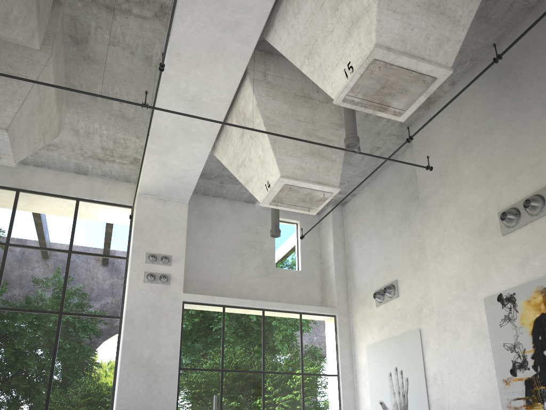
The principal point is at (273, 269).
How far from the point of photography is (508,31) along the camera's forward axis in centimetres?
873

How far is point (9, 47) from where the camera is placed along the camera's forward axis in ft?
24.6

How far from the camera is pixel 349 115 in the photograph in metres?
7.17

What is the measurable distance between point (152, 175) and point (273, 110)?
14.7 feet

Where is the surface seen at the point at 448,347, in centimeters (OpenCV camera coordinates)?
(349, 154, 930)

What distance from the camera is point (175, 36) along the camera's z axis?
7.86 metres

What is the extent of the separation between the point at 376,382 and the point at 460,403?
3541 millimetres

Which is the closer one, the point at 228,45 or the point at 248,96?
the point at 228,45

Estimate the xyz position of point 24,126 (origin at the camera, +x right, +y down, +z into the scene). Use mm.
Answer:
(-4067, -2351, 7658)

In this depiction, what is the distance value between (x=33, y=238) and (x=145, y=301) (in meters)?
52.3

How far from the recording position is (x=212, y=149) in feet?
36.8

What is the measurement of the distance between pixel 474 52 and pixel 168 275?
28.3 ft

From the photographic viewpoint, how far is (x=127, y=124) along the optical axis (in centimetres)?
1121

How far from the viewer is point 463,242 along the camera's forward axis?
30.4ft

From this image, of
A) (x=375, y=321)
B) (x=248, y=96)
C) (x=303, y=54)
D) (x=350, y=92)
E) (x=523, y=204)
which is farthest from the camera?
(x=375, y=321)

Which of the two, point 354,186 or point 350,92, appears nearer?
point 350,92

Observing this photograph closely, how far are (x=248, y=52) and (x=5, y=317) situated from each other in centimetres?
2033

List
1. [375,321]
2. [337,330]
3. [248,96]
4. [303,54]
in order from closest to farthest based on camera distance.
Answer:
[303,54] < [248,96] < [375,321] < [337,330]

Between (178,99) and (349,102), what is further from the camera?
(178,99)

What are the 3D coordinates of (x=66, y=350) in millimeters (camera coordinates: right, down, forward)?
(-11421, 4431, 25889)

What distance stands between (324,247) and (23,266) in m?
21.2

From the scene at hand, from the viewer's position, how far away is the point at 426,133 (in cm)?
1078

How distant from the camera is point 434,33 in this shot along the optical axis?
590 centimetres
